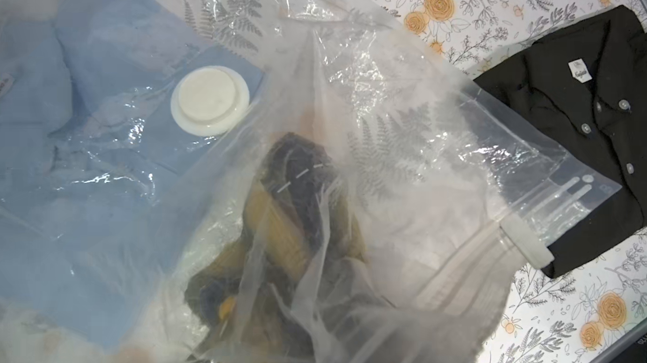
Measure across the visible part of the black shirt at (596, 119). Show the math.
True span ~ 24.6 cm
Endpoints: (563, 28), (637, 231)
Span in pixels = sqrt((637 - 563)**2 + (231 - 28)**2) = 216 px
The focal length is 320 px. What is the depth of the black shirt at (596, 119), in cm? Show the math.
Depth = focal length * true span / span in pixels = 320 * 24.6 / 216 = 36.4 cm
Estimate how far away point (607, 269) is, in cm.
38.2
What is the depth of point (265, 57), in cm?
35.1
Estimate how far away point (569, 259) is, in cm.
35.8
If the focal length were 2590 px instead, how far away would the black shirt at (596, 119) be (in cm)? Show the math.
Depth = focal length * true span / span in pixels = 2590 * 24.6 / 216 = 295.0 cm
